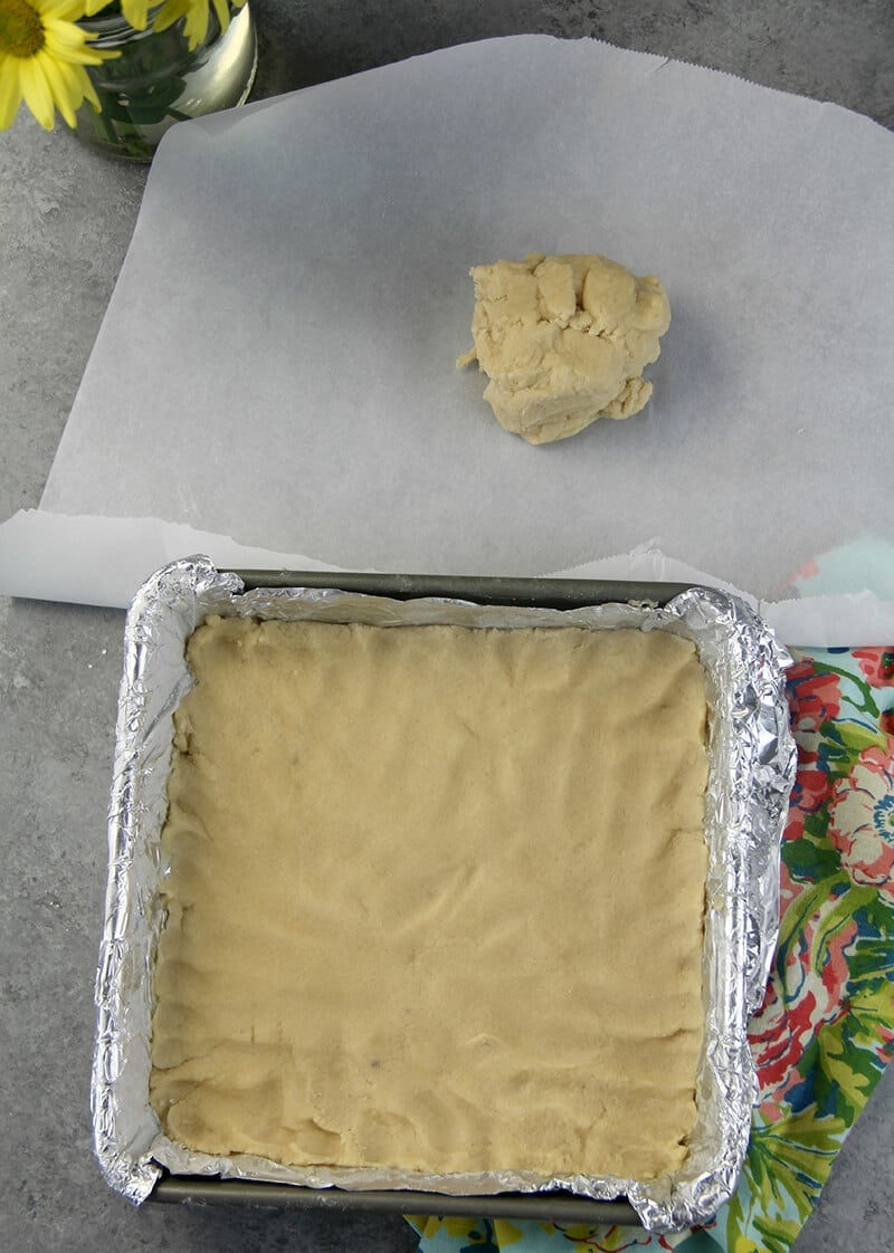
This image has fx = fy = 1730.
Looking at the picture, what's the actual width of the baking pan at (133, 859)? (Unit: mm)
236mm
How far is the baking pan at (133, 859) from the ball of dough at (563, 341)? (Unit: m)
0.24m
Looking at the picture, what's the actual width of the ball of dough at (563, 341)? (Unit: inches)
3in
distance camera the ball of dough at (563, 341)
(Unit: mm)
639mm
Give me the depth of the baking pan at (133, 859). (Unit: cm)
60cm
